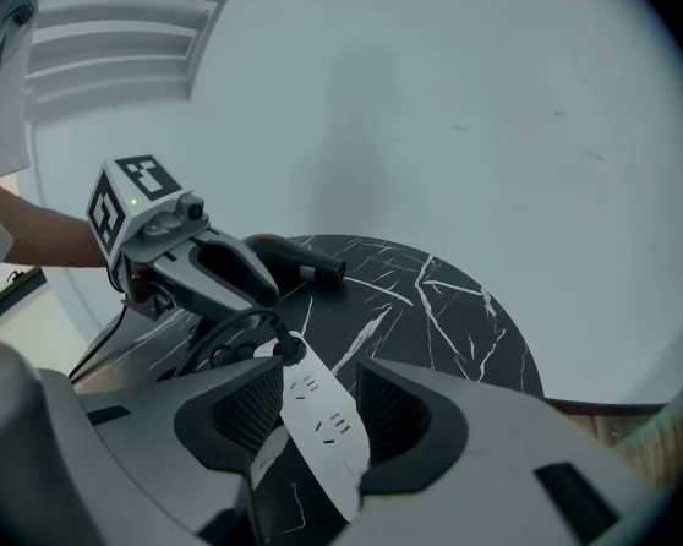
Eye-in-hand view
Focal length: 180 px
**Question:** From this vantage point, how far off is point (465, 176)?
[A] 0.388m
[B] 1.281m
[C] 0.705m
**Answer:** [A]

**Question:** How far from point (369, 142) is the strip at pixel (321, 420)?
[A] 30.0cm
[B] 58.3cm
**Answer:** [B]

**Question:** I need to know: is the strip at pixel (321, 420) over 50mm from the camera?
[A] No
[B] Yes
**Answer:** [B]

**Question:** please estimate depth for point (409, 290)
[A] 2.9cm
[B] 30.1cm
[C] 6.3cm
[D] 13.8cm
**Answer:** [B]

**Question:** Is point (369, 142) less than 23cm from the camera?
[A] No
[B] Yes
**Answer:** [A]

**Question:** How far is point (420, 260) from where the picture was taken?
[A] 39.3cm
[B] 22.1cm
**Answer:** [A]

